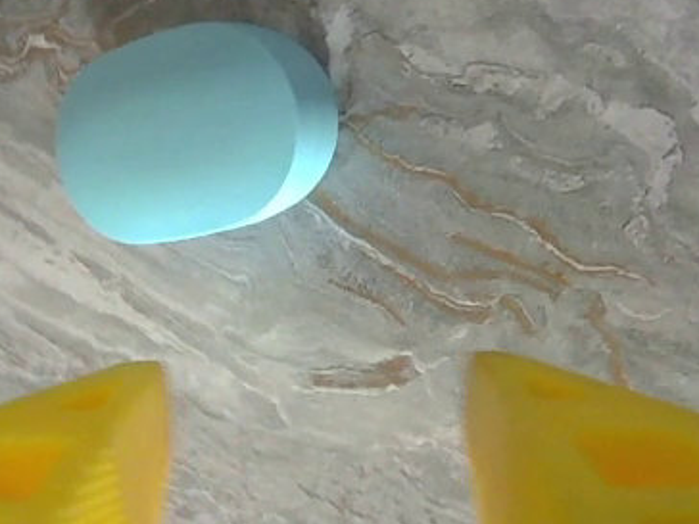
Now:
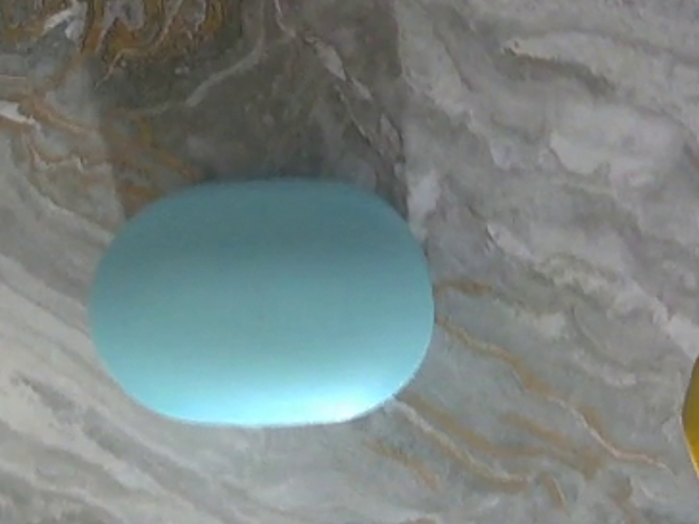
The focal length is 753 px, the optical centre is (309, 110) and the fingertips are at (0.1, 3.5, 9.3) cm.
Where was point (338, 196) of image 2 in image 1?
[219, 30]
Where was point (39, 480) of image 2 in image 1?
[98, 343]
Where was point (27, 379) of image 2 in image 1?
[79, 256]
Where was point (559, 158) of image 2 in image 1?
out of view
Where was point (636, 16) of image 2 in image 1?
out of view
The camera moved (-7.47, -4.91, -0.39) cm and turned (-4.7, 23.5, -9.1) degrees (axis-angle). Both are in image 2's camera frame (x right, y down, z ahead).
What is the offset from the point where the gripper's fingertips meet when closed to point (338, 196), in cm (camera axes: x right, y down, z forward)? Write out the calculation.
Same point in image 1: (219, 30)
Lens distortion: small
With the camera's turn undone = (219, 30) rotated by (4.7, -23.5, 9.1) degrees = (-111, -93)
Parallax in x = -111 - 338 = -449 px
Pixels from centre = -111 - 309 = -420 px
Depth = (focal length × move right - pixels from centre × move ahead) / parallax = (753 × (-7.47) - (-420) × (-0.39)) / (-449) = (-5624.91 - 163.8) / (-449) = -5788.71 / (-449) = 12.9 cm
Right of the camera = (x - centre x) × depth / focal length = (338 - 309) × 12.9 / 753 = 0.5 cm
Down from the camera = (y - centre y) × depth / focal length = (196 - 110) × 12.9 / 753 = 1.5 cm
From the fingertips = (right, down, depth) - fingertips = (0.5, 1.5, 12.9) - (0.1, 3.5, 9.3) = (0.4, -2.0, 3.6) cm
If I closed now, would that point be between the fingertips? no
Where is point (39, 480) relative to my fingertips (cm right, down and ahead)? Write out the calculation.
Same point in image 1: (98, 343)
Lens distortion: small
With the camera's turn undone = (98, 343) rotated by (4.7, -23.5, 9.1) degrees = (-334, 253)
Parallax in x = -334 - 39 = -373 px
Pixels from centre = -334 - 309 = -643 px
Depth = (focal length × move right - pixels from centre × move ahead) / parallax = (753 × (-7.47) - (-643) × (-0.39)) / (-373) = (-5624.91 - 250.77) / (-373) = -5875.68 / (-373) = 15.8 cm
Right of the camera = (x - centre x) × depth / focal length = (39 - 309) × 15.8 / 753 = -5.7 cm
Down from the camera = (y - centre y) × depth / focal length = (480 - 110) × 15.8 / 753 = 7.8 cm
From the fingertips = (right, down, depth) - fingertips = (-5.7, 7.8, 15.8) - (0.1, 3.5, 9.3) = (-5.8, 4.3, 6.5) cm
If I closed now, would that point be between the fingertips? no
